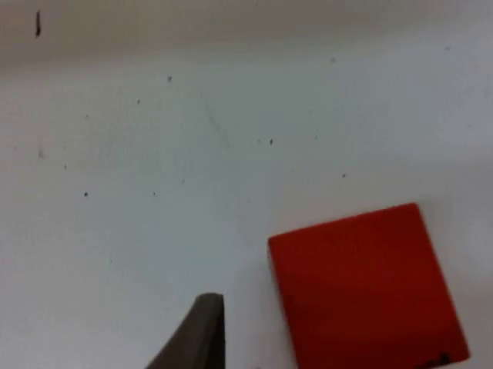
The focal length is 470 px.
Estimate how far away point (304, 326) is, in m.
0.142
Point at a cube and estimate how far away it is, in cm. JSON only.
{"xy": [365, 289], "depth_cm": 14.3}
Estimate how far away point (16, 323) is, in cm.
19.3
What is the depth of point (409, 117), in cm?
21.2
